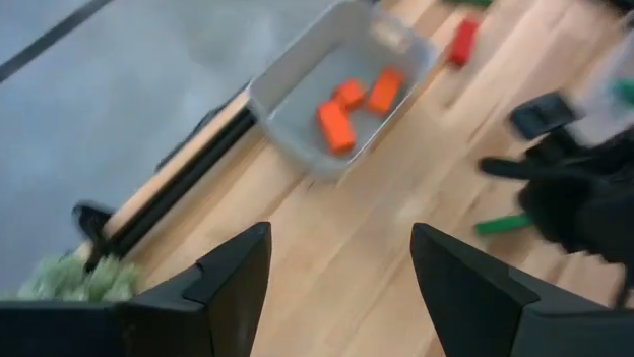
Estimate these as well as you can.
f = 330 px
(1) Now determine: the surface at (203, 260) or the surface at (167, 27), which is farther from the camera? Use a full sentence.
Solution: Of the surface at (203, 260) and the surface at (167, 27), the more remote from the camera is the surface at (167, 27).
(2) Now determine: the surface at (620, 314) or the surface at (438, 344), which is farther from the camera? Use a full sentence.
Solution: Of the surface at (620, 314) and the surface at (438, 344), the more remote from the camera is the surface at (438, 344).
(3) Now determine: the surface at (484, 18) or the surface at (264, 154), which is farther from the camera? Use a full sentence.
Solution: Of the surface at (484, 18) and the surface at (264, 154), the more remote from the camera is the surface at (484, 18).
(4) Estimate the camera's range to the surface at (473, 33). [inches] Use a full sentence.
Solution: The photo places the surface at (473, 33) at a depth of 18.6 in.
(5) Checking: how far is the surface at (167, 27) from the surface at (438, 344)? [inches] Use a full sentence.
Solution: The distance from the surface at (167, 27) to the surface at (438, 344) is 66.1 in.
(6) Measure the surface at (264, 154) to the surface at (484, 18), straight line. [inches] Use a full sentence.
Solution: The vector from the surface at (264, 154) to the surface at (484, 18) has a length of 15.5 in.
